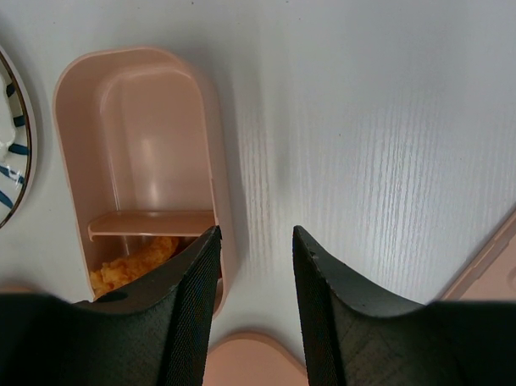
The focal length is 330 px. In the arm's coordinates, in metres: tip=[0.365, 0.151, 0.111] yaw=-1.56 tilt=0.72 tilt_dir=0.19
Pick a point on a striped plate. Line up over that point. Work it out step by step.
Striped plate: at (13, 173)
Going straight down, the gripper lands at: (277, 192)
Error right in the image ≈ -0.212 m
Error up in the image ≈ 0.009 m
Image right, in the arm's axes = (cos(yaw), sin(yaw)) = (cos(-1.56), sin(-1.56)) = (0.011, -1.000)
Image up, in the arm's axes = (-sin(yaw), cos(yaw)) = (1.000, 0.011)
Move = error right × image right + error up × image up = -0.212 × (0.011, -1.000) + 0.009 × (1.000, 0.011) = (0.007, 0.212) m
Target = tip + move = (0.365, 0.151) + (0.007, 0.212) = (0.372, 0.363) m
Distance to move = √(0.007² + 0.212²) = 0.212 m
Lined up before the move (within 0.02 m)? 0.212 ≥ 0.02, so no
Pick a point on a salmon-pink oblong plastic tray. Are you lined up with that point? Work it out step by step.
Salmon-pink oblong plastic tray: at (137, 111)
Going straight down, the gripper lands at: (277, 192)
Error right in the image ≈ -0.102 m
Error up in the image ≈ 0.058 m
Image right, in the arm's axes = (cos(yaw), sin(yaw)) = (cos(-1.56), sin(-1.56)) = (0.011, -1.000)
Image up, in the arm's axes = (-sin(yaw), cos(yaw)) = (1.000, 0.011)
Move = error right × image right + error up × image up = -0.102 × (0.011, -1.000) + 0.058 × (1.000, 0.011) = (0.057, 0.103) m
Target = tip + move = (0.365, 0.151) + (0.057, 0.103) = (0.422, 0.254) m
Distance to move = √(0.057² + 0.103²) = 0.118 m
Lined up (within 0.02 m)? 0.118 ≥ 0.02, so no
